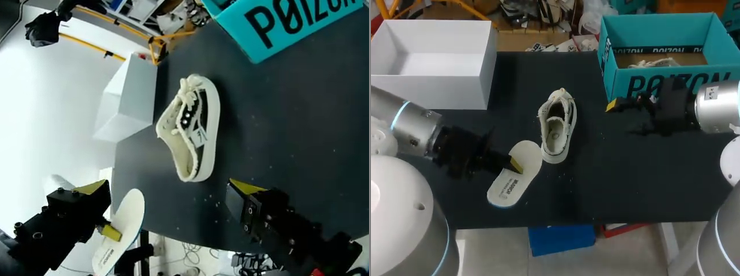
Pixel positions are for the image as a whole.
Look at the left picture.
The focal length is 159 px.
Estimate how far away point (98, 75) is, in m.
1.794
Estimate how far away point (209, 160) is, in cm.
32.6
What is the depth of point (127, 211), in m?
0.297
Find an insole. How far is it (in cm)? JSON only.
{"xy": [109, 240], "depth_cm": 26.3}
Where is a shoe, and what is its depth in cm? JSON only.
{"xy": [191, 132], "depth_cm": 31.5}
